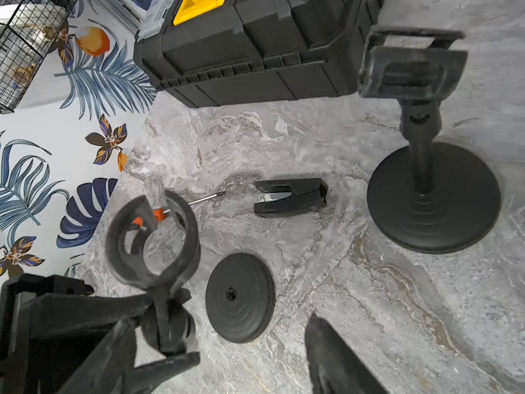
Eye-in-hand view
The depth of the smaller black disc at [240, 293] is 38.9 cm.
Relative to my fingers, the smaller black disc at [240, 293] is on my right.
The TCP must translate sideways to align with the black stapler at [288, 197], by 8.6 cm right.
The distance between the camera and the black stapler at [288, 197] comes out to 39.0 cm.
